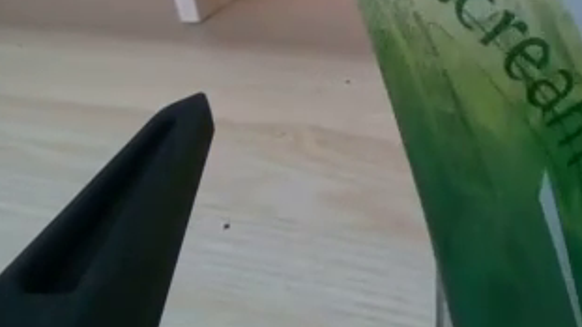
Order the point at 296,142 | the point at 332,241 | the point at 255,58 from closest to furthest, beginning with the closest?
the point at 332,241
the point at 296,142
the point at 255,58

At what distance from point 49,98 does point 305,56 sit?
0.165 m

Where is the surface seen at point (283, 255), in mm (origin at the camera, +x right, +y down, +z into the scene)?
(-2, 38, 259)

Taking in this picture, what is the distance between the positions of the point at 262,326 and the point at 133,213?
147 mm

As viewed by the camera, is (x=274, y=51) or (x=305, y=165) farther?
(x=274, y=51)

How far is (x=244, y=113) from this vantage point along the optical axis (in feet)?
1.175

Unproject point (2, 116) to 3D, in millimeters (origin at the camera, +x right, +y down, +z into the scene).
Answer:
(-172, -29, 412)

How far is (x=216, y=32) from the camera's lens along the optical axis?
1.521ft

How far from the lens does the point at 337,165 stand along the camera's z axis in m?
0.300

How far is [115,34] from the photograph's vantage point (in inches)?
19.51

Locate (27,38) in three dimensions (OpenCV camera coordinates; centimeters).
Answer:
(-20.3, -10.0, 52.3)

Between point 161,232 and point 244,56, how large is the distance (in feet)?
1.078

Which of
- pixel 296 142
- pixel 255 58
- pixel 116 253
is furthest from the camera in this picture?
pixel 255 58

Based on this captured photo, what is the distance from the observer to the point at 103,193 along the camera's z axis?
0.316 feet

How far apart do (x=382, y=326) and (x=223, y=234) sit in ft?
0.290

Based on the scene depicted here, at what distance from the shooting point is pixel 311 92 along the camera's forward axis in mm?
363

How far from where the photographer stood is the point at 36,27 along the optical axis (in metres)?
0.541

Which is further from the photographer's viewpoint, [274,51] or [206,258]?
[274,51]

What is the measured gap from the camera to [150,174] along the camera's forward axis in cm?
10.1

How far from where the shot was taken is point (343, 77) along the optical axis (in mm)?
370
